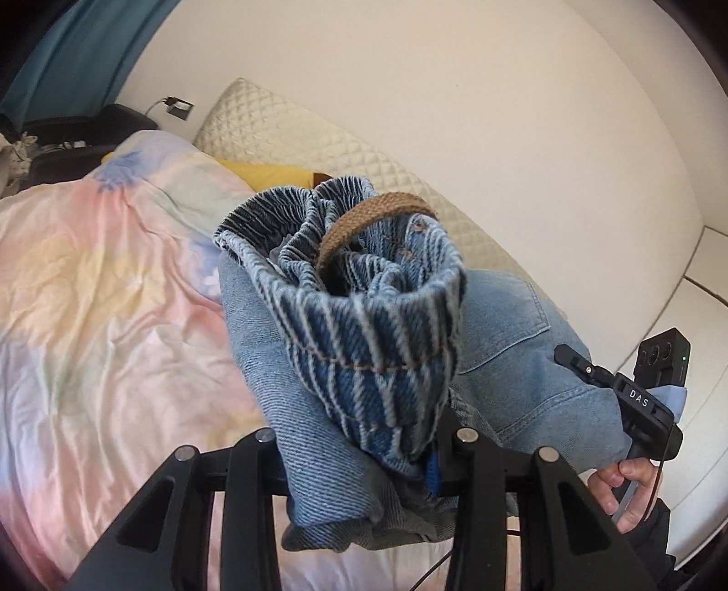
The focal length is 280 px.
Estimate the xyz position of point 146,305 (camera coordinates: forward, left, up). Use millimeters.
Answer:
(395, 393, -13)

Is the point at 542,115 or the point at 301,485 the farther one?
the point at 542,115

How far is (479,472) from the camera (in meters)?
0.06

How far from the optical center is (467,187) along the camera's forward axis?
0.91 meters

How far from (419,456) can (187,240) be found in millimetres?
661

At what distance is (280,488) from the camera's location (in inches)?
2.56

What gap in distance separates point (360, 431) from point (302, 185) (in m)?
0.80

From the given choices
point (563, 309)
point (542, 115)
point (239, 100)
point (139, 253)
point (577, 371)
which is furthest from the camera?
point (563, 309)

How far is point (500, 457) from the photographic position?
0.217 ft

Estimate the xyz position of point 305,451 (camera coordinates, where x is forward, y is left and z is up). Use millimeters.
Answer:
(70, 17, -44)

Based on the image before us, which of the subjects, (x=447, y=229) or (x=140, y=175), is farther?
(x=447, y=229)

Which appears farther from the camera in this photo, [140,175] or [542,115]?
[542,115]

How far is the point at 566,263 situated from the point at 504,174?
1.471ft

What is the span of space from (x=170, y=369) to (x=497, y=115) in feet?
3.76

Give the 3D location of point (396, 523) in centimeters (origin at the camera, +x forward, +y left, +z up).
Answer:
(7.4, -1.1, -7.9)

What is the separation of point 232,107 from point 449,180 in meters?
0.87

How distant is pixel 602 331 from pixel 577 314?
21.2 centimetres

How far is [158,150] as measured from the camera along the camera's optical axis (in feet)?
1.88

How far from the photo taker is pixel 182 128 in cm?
92.1

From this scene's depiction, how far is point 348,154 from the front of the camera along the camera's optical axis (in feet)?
2.90

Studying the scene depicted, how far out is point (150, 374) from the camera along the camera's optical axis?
318mm

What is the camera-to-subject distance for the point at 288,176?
75.6 cm

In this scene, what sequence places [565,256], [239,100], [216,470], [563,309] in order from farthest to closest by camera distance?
[563,309], [565,256], [239,100], [216,470]
